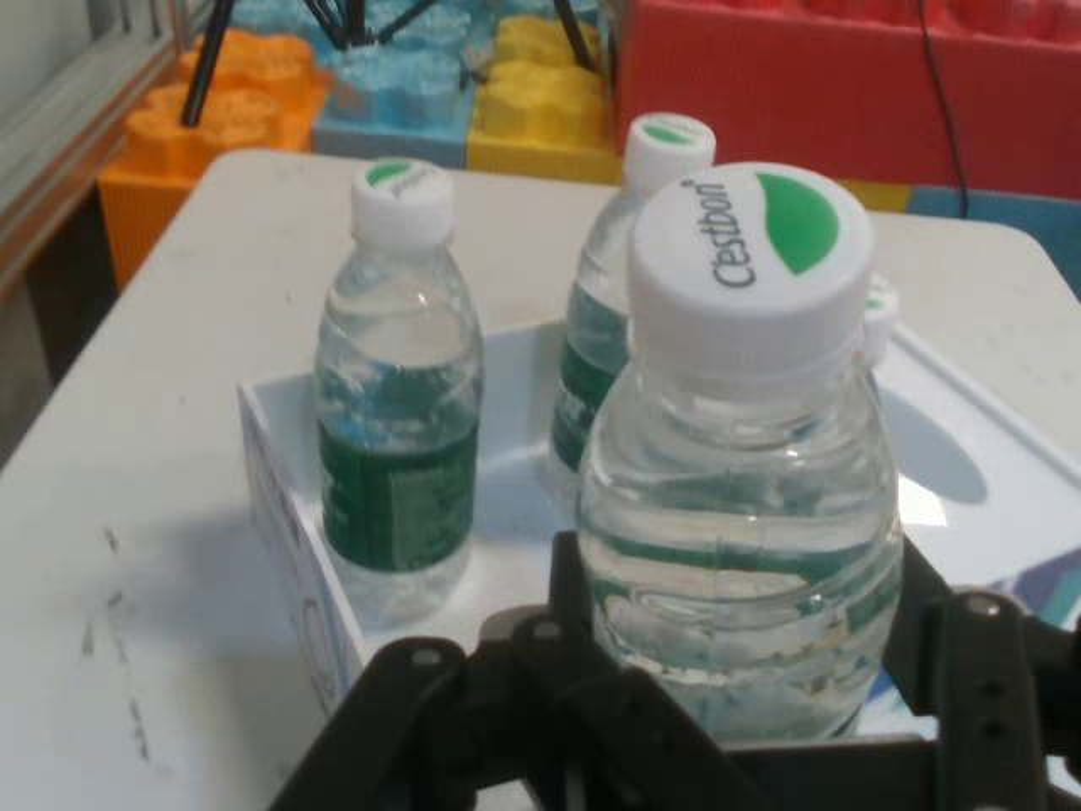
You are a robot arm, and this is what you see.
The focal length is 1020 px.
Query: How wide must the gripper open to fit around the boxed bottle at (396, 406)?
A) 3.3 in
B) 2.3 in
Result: B)
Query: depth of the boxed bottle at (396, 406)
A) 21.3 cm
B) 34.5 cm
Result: B)
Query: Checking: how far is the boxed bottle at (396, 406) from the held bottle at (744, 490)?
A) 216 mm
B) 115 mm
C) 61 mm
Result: A)
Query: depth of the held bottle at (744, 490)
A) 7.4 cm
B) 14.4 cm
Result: B)
